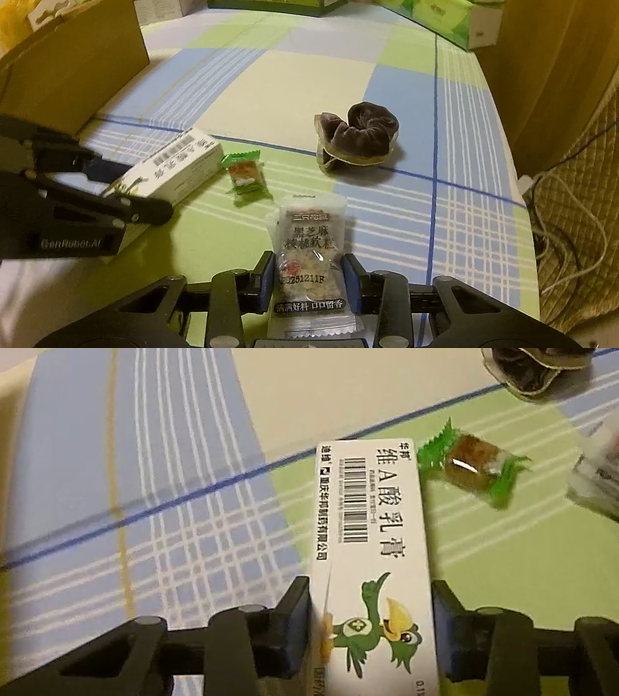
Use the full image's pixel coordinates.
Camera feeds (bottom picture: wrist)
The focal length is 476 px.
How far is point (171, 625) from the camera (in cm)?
16.7
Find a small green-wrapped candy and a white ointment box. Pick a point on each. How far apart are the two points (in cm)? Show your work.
Small green-wrapped candy: pixel (472, 462), depth ≈ 19.5 cm
White ointment box: pixel (373, 542), depth ≈ 15.4 cm
Offset across the image ≈ 4.9 cm
Depth offset = 19.5 - 15.4 = 4.1 cm
Straight-line distance = √(offset across the image² + depth offset²) = √(4.9² + 4.1²) = 6.4 cm
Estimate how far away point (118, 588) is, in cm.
17.5
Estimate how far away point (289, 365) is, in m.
0.253
